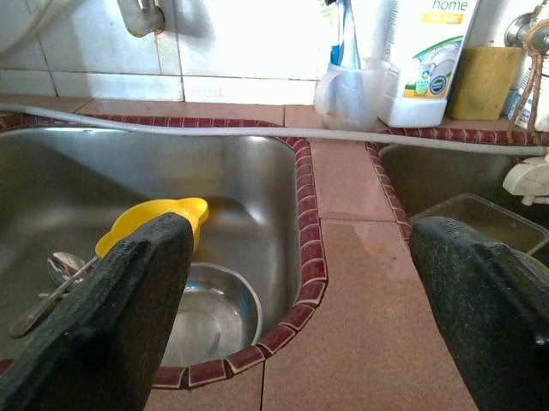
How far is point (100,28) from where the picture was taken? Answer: 46 centimeters.
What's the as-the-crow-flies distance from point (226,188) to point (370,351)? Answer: 34 centimeters.
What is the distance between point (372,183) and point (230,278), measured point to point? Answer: 20 centimeters.
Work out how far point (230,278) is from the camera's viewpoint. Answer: 40 centimeters.
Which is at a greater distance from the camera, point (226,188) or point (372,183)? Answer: Point (226,188).
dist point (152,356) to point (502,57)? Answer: 53 centimeters.
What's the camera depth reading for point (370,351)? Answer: 19 centimeters.
